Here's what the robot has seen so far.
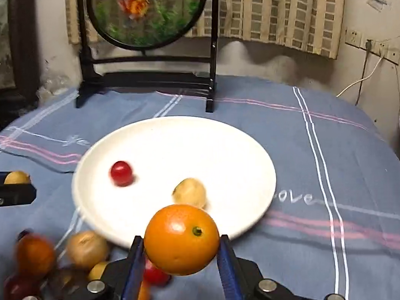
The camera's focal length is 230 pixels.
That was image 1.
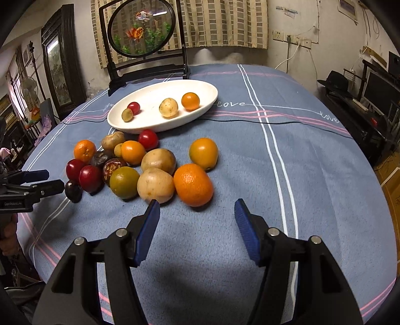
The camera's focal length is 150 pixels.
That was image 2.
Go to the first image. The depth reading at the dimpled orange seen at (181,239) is 100 millimetres.
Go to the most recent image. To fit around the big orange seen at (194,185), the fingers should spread 35 millimetres.
